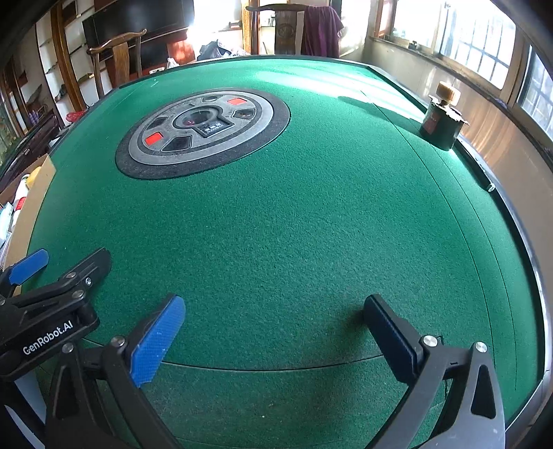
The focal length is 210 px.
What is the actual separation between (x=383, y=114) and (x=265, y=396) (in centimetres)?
35.1

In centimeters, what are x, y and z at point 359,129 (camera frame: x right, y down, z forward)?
(10.1, -12.4, 21.6)

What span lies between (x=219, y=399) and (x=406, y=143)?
304 mm

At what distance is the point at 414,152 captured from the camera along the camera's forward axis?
20.0 cm

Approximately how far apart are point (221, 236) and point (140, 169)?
0.419ft

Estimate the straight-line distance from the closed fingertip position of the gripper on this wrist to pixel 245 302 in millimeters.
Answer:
23

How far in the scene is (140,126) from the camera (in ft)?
0.76

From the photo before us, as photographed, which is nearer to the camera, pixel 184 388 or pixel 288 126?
pixel 184 388

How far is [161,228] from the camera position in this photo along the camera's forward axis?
14.1 centimetres

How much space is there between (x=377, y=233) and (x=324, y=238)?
0.04 metres

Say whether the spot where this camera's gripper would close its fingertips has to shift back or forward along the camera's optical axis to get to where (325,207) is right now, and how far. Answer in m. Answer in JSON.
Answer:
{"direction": "forward", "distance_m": 0.022}

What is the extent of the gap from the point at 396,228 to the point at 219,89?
0.34 metres

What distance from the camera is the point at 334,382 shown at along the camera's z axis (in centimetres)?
9.0

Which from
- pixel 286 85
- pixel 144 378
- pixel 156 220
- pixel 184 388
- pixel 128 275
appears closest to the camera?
pixel 144 378

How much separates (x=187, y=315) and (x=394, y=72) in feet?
5.91

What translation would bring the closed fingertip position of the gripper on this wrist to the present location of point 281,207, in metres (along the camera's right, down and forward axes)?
(0.004, -0.056, 0.022)

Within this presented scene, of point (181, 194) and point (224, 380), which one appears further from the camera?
point (181, 194)

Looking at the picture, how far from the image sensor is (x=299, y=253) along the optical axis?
0.431 ft

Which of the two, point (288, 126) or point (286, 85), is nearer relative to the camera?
point (288, 126)

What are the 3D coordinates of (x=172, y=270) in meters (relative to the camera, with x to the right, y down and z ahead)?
(-0.065, 0.023, 0.124)

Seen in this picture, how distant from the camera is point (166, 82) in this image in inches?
14.38

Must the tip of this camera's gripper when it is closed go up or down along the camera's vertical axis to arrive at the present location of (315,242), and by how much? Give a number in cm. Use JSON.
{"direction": "up", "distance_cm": 3.1}

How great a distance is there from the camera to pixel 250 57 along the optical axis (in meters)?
0.44

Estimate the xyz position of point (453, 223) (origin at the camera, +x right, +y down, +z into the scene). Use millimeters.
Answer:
(165, -10, 145)

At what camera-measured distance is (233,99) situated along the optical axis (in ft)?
0.85

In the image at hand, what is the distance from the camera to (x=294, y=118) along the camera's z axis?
22.3 centimetres

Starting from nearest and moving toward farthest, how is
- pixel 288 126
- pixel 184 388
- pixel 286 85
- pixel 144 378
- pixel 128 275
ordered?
pixel 144 378
pixel 184 388
pixel 128 275
pixel 288 126
pixel 286 85
